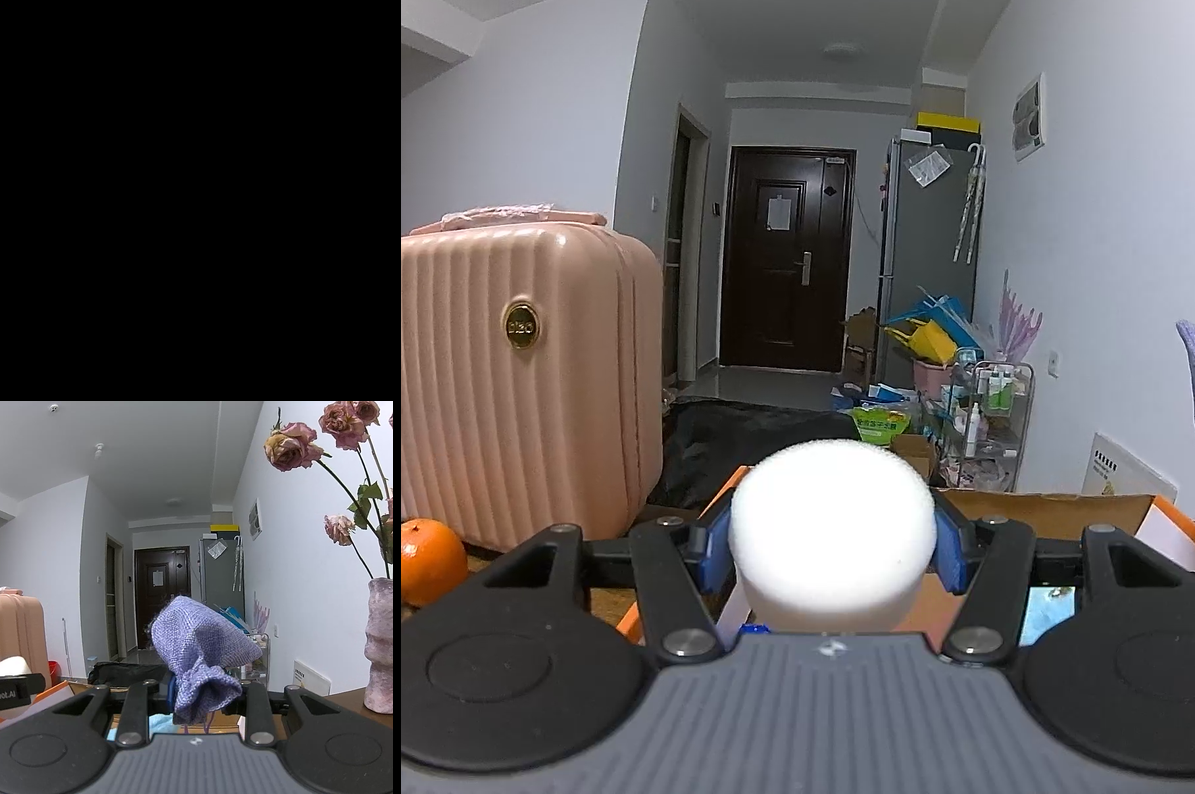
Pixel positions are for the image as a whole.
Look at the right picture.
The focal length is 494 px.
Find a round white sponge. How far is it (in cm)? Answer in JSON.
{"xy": [832, 534], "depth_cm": 11.5}
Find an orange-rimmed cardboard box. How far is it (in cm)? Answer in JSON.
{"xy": [1048, 505], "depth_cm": 33.1}
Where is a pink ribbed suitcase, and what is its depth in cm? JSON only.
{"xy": [489, 386], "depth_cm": 24.9}
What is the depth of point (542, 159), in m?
2.173
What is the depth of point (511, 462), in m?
0.259
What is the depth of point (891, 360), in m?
2.832
